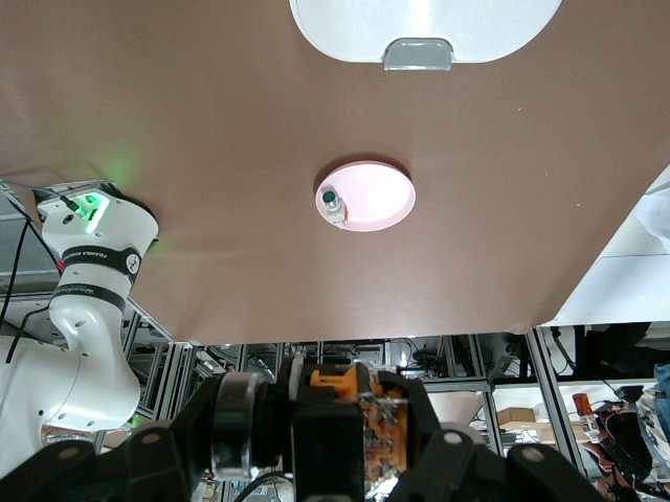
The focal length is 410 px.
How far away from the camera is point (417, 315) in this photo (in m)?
1.186

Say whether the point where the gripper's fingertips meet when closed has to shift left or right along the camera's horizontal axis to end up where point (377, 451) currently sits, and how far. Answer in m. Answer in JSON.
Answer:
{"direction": "right", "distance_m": 0.023}

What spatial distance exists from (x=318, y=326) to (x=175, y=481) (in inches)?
46.10

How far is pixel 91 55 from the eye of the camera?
0.535 m

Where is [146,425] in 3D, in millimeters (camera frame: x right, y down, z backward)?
(-57, 50, -118)

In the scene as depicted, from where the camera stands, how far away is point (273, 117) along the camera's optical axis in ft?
2.030

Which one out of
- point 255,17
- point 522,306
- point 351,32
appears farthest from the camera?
point 522,306

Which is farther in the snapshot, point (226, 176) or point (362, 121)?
point (226, 176)

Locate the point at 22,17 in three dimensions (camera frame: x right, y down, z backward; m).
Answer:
(-0.387, -0.292, -0.496)

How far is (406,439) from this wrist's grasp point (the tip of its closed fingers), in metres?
0.044

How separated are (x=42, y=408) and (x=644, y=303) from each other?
4.612 ft

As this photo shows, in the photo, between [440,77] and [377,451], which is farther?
[440,77]

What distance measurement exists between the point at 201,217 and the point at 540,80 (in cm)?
63.4

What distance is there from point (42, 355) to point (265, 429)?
597 millimetres

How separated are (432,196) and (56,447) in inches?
28.66

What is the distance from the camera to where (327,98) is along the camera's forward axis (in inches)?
23.29

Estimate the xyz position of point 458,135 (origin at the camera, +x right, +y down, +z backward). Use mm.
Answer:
(192, -193, -648)

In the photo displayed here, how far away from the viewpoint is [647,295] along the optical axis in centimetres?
109.9

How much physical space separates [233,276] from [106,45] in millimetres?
579

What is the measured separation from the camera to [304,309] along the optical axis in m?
1.144

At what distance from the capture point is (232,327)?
4.097ft

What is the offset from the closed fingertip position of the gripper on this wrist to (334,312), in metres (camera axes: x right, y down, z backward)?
(-0.001, 0.100, -1.000)

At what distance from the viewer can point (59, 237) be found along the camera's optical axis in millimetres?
724

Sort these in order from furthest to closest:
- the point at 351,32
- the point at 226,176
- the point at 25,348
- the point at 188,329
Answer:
the point at 188,329
the point at 226,176
the point at 25,348
the point at 351,32

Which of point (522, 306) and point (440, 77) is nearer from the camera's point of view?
point (440, 77)

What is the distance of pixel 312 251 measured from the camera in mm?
912

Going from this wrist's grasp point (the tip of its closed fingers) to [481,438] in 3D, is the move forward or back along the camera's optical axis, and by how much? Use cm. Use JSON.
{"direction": "back", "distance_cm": 4.8}
